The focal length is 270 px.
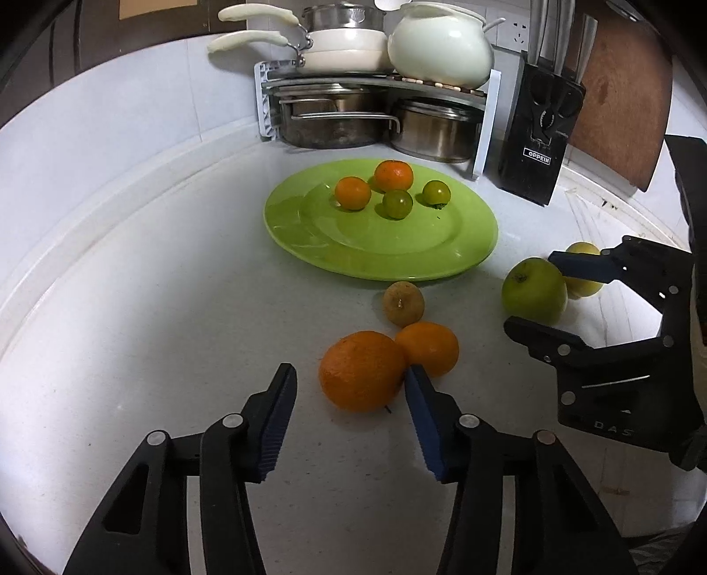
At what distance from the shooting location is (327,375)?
117mm

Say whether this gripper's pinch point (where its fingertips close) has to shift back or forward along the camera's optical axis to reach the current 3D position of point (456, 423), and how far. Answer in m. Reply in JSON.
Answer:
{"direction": "back", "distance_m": 0.058}

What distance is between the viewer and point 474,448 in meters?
0.061

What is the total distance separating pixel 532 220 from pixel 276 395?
1.131 feet

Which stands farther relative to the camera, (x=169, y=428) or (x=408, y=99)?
(x=408, y=99)

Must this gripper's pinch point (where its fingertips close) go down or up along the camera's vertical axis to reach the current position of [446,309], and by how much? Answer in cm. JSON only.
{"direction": "up", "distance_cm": 2.8}

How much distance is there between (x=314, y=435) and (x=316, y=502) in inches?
1.39

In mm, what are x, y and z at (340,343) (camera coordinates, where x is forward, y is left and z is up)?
(126, 5, -21)

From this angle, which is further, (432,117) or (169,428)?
(432,117)

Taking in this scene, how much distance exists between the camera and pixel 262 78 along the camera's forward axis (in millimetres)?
348

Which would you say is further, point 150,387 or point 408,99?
point 408,99

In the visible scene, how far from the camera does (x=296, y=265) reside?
208 mm

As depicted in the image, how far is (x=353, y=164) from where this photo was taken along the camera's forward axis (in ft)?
1.008

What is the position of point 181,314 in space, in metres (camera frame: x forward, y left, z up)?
(0.173, 0.125, -0.011)

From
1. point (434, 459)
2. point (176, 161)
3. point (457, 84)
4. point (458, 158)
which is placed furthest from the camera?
point (458, 158)

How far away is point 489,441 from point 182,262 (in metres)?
0.255

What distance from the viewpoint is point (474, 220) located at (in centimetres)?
23.5

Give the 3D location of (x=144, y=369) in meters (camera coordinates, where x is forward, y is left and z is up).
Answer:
(0.141, 0.140, -0.047)

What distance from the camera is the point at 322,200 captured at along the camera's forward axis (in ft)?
0.867

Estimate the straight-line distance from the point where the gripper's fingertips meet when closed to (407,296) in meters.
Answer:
0.056

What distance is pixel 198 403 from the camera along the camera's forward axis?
13.1cm

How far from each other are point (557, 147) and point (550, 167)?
33mm

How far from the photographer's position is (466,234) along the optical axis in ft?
0.721

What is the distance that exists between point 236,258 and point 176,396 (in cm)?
12.4

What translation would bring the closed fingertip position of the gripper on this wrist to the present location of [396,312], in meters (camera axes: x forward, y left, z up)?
(0.026, -0.027, 0.027)

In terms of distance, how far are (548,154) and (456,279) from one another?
10.66 inches

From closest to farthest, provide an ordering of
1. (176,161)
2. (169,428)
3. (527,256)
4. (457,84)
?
1. (169,428)
2. (527,256)
3. (457,84)
4. (176,161)
